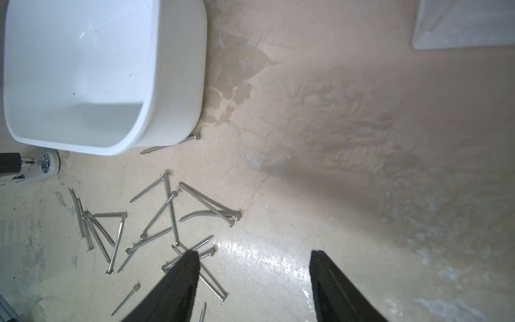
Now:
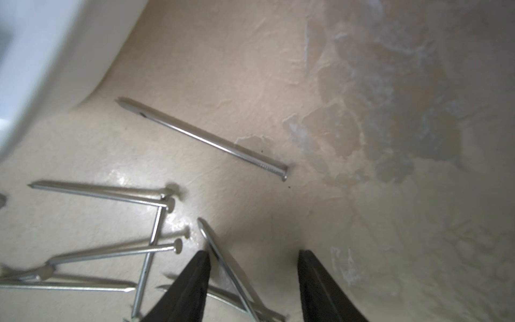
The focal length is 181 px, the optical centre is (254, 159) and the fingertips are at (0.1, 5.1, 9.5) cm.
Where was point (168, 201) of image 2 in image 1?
[166, 177]
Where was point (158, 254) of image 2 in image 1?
[172, 199]
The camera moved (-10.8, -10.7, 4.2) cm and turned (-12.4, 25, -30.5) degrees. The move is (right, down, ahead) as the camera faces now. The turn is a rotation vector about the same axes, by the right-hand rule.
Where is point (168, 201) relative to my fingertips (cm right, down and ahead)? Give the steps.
In image 1: (166, 177)
Lens distortion: small
Corrected for the turn = (166, 177) rotated by (12.4, -25, 30.5) degrees = (46, 41)
Parallax in y = 41 - 201 = -160 px
Pixels from centre = 41 - 159 = -118 px
Depth = (focal length * move down - pixels from centre * move ahead) / parallax = (181 * (-10.7) - (-118) * 4.2) / (-160) = (-1936.7 - (-495.6)) / (-160) = -1441.1 / (-160) = 9.0 cm
Right of the camera ≈ -4.3 cm
Down from the camera ≈ 1.9 cm
Offset = (right, down, depth) - fingertips = (-4.3, 1.9, 9.0) - (0.1, 5.1, 9.5) = (-4.4, -3.2, -0.5) cm
If I closed now, would that point be between the fingertips? no
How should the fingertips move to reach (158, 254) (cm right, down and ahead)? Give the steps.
In image 1: (172, 199)
Lens distortion: small
Corrected for the turn = (172, 199) rotated by (12.4, -25, 30.5) degrees = (44, 75)
Parallax in y = 75 - 254 = -179 px
Pixels from centre = 75 - 159 = -84 px
Depth = (focal length * move down - pixels from centre * move ahead) / parallax = (181 * (-10.7) - (-84) * 4.2) / (-179) = (-1936.7 - (-352.8)) / (-179) = -1583.9 / (-179) = 8.8 cm
Right of the camera ≈ -4.7 cm
Down from the camera ≈ 4.3 cm
Offset = (right, down, depth) - fingertips = (-4.7, 4.3, 8.8) - (0.1, 5.1, 9.5) = (-4.8, -0.8, -0.7) cm
If I closed now, would that point be between the fingertips? maybe
